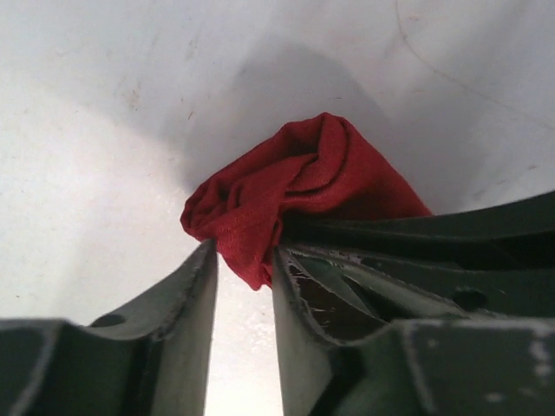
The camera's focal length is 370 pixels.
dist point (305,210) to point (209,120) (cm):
5.4
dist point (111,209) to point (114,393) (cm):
13.6
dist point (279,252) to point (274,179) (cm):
3.0
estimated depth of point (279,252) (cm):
13.0
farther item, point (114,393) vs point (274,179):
point (274,179)
